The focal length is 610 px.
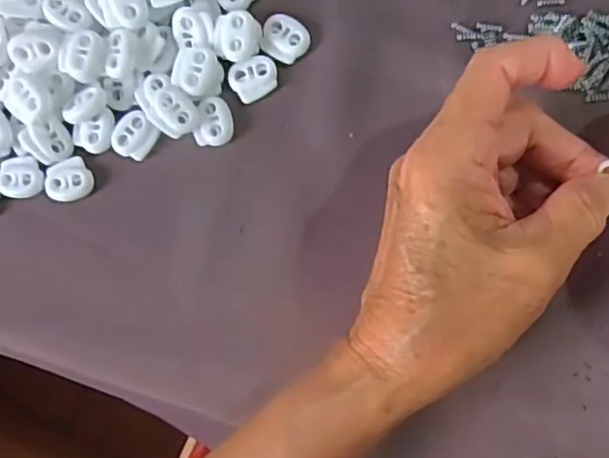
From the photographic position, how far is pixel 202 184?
0.288m

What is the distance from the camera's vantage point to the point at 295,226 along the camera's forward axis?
0.898 ft

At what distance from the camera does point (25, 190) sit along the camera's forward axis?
0.981ft

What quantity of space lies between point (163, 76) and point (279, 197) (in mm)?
79

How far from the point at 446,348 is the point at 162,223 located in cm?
15.5

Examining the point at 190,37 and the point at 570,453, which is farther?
the point at 190,37

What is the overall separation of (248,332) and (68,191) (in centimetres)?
10.7

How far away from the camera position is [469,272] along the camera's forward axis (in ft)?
0.643

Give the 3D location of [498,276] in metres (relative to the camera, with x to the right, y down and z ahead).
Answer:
(0.064, 0.015, 0.194)

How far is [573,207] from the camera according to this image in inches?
8.05

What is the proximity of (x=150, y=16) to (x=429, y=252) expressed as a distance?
17.5 centimetres

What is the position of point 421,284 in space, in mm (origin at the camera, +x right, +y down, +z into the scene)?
(39, 19, 200)

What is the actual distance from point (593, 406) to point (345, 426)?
0.379ft

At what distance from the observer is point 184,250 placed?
29.0 centimetres

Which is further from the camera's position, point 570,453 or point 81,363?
point 81,363

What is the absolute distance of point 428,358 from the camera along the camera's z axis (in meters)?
0.197

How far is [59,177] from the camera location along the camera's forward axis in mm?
296

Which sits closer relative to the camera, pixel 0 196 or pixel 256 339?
pixel 256 339

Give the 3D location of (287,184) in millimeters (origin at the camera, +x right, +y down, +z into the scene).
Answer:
(-7, -20, 277)

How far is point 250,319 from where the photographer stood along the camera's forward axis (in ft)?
0.903

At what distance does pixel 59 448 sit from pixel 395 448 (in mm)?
586
